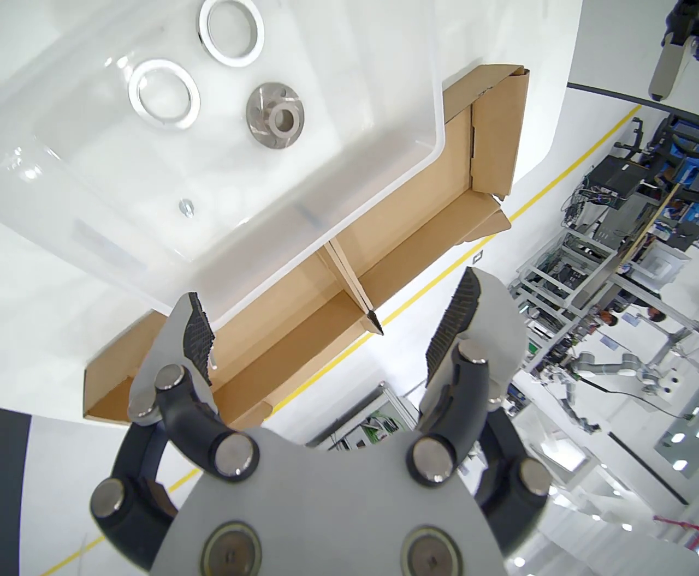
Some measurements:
**Question:** How far into the scene is the tiny washer at <187, 208>, counting from the camera in inches?
**Answer:** about 10.2 inches

**Question:** Which of the point at <281, 300> and the round gray metal hub at <274, 117> is at the front, depth-wise?
**Answer:** the round gray metal hub at <274, 117>

**Question:** How far does the point at <609, 428> lie from the point of view of this shot in inches?
**Answer:** about 144.8 inches

**Question:** Pick the farther one: the point at <581, 358> or the point at <608, 422>.
**Answer:** the point at <608, 422>

**Question:** Taking depth into account, what's the distance between the tiny washer at <187, 208> and the point at <609, 428> in inches?
**Answer:** about 240.5 inches

**Question:** I need to know: is the point at <371, 103> nearer the camera than the point at <571, 198> is? Return a boolean.
**Answer:** true

**Question:** Where along the depth axis is the point at <306, 225>, counting from the camera in inches?
**Answer:** about 10.5 inches

